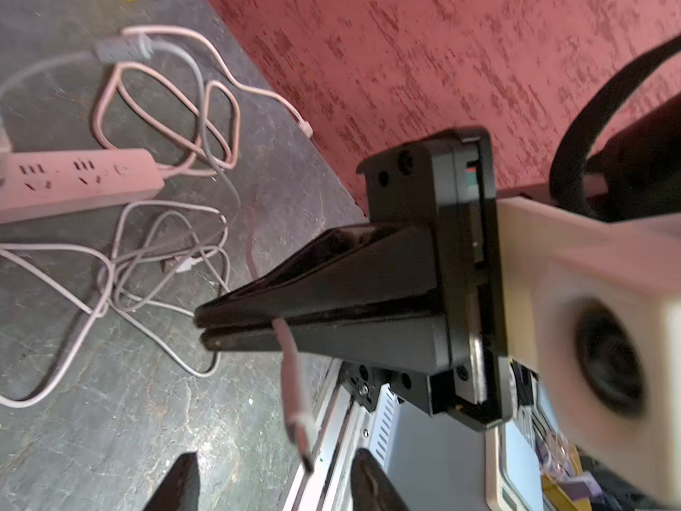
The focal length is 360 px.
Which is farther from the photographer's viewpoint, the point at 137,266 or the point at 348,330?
the point at 137,266

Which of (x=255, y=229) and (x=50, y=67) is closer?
(x=50, y=67)

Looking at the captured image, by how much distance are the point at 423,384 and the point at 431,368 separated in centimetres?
2.4

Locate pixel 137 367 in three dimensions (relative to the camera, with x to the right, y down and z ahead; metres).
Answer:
(-0.177, 0.091, 0.281)

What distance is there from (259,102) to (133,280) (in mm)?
396

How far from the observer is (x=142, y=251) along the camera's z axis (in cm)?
31.8

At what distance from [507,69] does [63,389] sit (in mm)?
709

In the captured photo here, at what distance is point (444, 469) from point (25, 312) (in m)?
0.591

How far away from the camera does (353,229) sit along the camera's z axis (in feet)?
0.497

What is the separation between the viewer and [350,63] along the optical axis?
67.3 centimetres

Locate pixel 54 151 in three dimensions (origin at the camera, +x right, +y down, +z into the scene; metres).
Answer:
(-0.269, -0.092, 0.294)

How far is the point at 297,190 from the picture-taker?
0.582 meters

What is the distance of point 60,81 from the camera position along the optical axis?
325mm

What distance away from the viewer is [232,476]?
1.025 ft

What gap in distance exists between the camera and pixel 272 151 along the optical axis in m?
0.572

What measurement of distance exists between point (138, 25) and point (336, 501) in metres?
0.608

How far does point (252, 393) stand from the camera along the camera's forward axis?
1.197 ft

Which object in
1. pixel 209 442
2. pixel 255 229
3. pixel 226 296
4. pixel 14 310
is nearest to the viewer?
pixel 226 296

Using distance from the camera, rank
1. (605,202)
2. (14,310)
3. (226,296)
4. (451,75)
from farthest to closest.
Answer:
(451,75), (14,310), (605,202), (226,296)

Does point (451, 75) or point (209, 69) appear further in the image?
point (451, 75)

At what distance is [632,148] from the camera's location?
155mm

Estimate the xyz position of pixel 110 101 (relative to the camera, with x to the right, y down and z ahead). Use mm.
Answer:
(-259, -163, 364)

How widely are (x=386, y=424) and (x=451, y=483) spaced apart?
0.542ft
